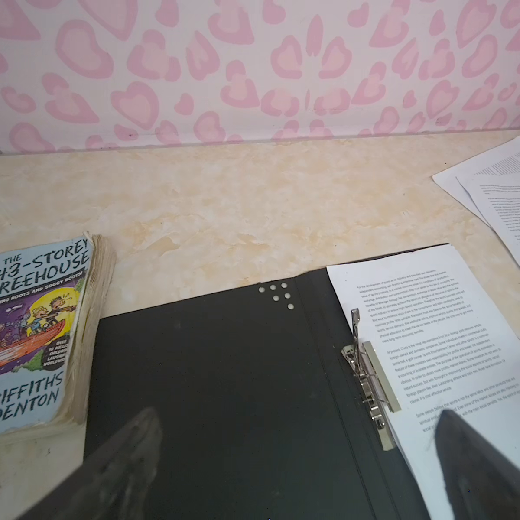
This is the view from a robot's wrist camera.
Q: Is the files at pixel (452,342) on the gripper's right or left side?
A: The answer is right.
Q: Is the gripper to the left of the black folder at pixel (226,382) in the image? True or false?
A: false
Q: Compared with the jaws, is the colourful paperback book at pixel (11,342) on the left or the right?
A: The colourful paperback book at pixel (11,342)? left.
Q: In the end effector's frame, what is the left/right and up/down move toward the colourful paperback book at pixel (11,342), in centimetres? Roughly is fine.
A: Shift 27cm to the left and 11cm down.
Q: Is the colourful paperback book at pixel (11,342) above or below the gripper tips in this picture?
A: In the picture, the colourful paperback book at pixel (11,342) is above the gripper tips.
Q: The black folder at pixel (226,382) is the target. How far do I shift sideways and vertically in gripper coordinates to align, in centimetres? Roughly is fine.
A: Move the gripper 7cm to the left and 15cm down.
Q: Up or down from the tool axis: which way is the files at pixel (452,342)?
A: To aim directly at the files at pixel (452,342), the end effector must shift, in its own frame, down.
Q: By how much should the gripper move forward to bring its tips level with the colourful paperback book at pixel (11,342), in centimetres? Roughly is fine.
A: Roughly 16cm.
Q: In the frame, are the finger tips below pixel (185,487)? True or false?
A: False.
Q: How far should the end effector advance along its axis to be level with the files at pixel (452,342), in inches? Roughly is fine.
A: 8in ahead.
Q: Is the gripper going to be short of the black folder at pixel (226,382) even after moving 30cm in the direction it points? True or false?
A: false
